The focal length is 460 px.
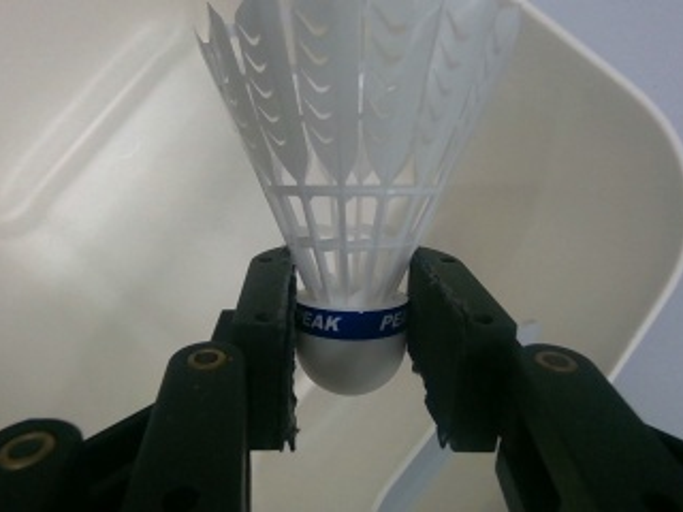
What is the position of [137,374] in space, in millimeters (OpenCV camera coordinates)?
(-109, 64, 240)

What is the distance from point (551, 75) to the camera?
0.414 feet

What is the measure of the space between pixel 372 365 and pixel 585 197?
0.09 metres

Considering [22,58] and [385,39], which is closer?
[385,39]

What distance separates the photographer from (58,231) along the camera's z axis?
246 mm

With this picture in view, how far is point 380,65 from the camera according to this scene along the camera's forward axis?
0.07 m

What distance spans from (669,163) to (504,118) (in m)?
0.05

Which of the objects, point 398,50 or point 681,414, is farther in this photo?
point 681,414

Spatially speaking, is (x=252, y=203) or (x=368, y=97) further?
(x=252, y=203)

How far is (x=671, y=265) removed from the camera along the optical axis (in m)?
0.11

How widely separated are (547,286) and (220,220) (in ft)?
0.55

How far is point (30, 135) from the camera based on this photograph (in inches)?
9.52

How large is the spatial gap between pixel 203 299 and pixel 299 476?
0.349 feet

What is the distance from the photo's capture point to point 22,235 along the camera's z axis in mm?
243

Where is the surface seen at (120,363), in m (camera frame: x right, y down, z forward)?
(-0.119, 0.058, 0.240)

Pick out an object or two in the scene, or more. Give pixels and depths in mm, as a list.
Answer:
- white feather shuttlecock (344,161): 70 mm

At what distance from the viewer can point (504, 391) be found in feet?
0.25

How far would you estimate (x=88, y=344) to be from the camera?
0.24m
